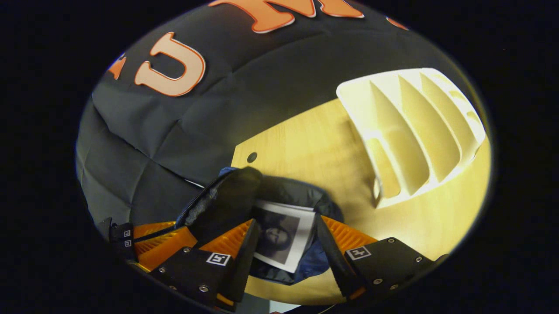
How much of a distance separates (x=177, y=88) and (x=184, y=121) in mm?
187

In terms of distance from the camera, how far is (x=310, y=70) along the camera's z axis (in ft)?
1.115

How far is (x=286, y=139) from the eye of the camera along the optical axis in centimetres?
51.4

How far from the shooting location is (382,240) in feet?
0.206

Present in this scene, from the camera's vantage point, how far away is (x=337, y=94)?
224 mm

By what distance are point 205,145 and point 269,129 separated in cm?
33.0

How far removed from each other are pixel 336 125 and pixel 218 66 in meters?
0.430

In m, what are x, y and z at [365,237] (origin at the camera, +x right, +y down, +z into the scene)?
(0.068, 0.070, 0.080)

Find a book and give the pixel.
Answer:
(284, 237)

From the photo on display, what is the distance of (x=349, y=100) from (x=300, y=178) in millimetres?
265

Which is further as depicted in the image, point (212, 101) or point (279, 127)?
point (279, 127)

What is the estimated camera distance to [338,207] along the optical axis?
26.6 cm

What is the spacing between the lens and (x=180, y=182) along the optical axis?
499 mm

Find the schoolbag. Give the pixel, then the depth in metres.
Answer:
(323,203), 0.283 metres

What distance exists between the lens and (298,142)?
0.472 meters

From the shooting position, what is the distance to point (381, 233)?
19.5cm

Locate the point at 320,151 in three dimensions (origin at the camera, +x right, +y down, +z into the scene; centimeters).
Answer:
(11.8, -2.9, 40.1)

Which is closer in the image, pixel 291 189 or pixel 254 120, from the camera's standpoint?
pixel 291 189

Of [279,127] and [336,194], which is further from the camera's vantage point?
[279,127]
